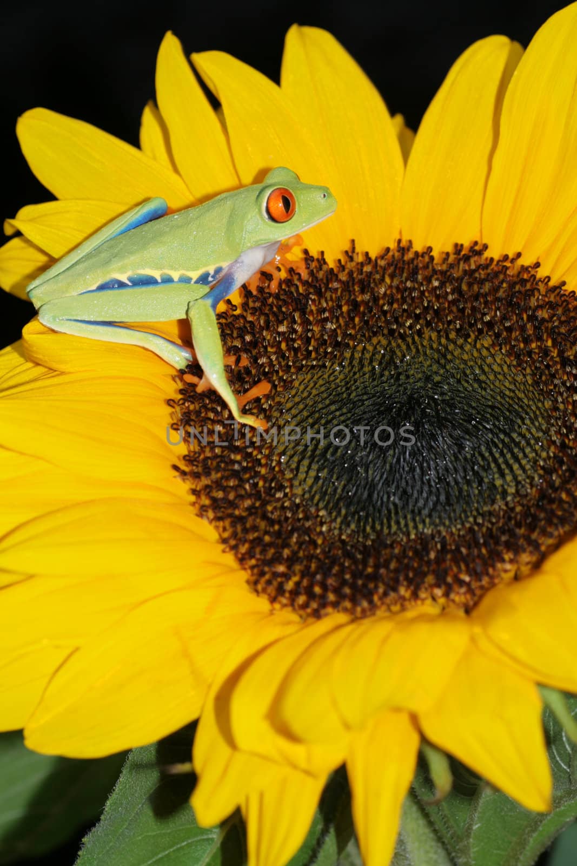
gripper aperture needed for the yellow petal @ (346, 135) in millimeters?

18 mm.

Looking at this photo, what's the depth of the frog @ (177, 270) in millimeters?

252 mm.

Along the viewing direction, how far away is the yellow petal @ (346, 135) in millimeters?

270 mm.

I need the actual distance from the frog @ (177, 270) to the yellow petal @ (346, 135), not the on-screen one. (Unit: millimeters)

43 mm.

